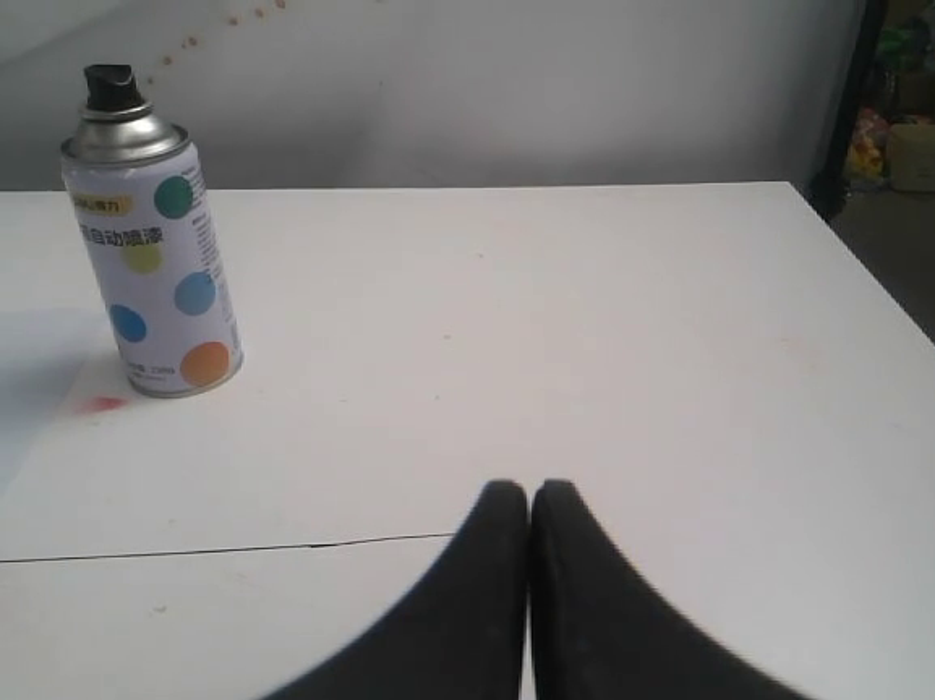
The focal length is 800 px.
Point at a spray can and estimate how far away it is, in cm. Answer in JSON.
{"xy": [154, 243], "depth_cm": 38.8}
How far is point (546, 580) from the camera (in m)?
0.09
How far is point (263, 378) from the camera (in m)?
0.46
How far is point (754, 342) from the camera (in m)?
0.50
